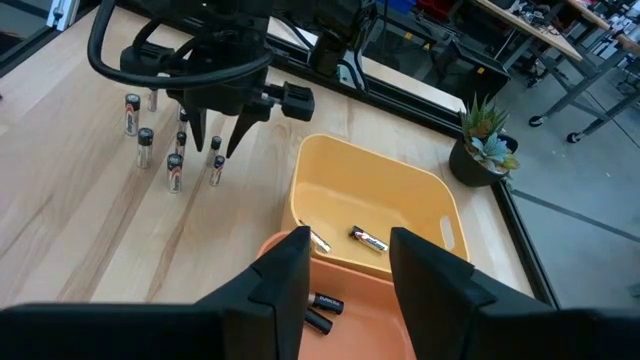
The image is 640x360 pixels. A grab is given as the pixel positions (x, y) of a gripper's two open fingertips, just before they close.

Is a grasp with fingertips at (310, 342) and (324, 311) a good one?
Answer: No

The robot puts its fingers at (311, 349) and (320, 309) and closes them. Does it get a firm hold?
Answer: No

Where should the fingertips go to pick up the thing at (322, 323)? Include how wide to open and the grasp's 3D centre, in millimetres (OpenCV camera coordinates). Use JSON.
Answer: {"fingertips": [[300, 312], [335, 339]], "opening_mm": 41, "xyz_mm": [-3, 136, 307]}

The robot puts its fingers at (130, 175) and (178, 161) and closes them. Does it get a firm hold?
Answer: No

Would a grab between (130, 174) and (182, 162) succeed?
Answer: No

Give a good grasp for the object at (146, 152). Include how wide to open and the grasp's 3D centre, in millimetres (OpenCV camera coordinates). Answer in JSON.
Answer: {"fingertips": [[126, 151], [164, 153]], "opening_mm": 35, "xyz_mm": [-181, -31, 331]}

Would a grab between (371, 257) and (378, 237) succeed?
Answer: Yes

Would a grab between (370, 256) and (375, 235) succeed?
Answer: Yes

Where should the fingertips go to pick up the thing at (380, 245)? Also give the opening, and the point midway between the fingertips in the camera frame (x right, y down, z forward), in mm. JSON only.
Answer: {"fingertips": [[340, 232], [390, 251]], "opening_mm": 69, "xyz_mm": [54, 73, 394]}

